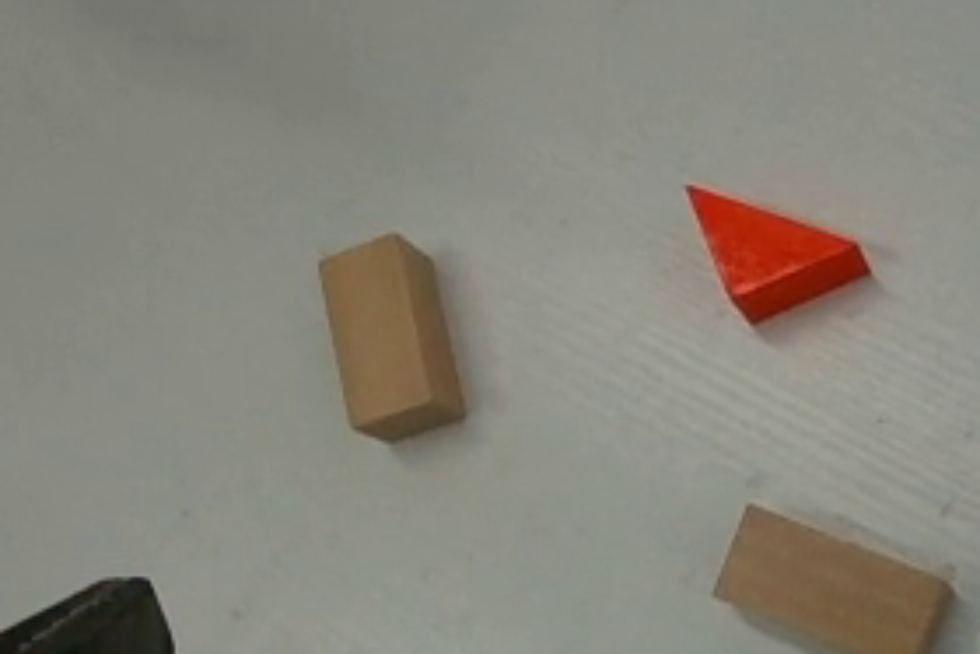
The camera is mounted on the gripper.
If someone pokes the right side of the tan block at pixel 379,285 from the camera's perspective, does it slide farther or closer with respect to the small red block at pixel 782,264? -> farther
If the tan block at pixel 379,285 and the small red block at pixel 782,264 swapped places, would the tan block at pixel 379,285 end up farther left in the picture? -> no
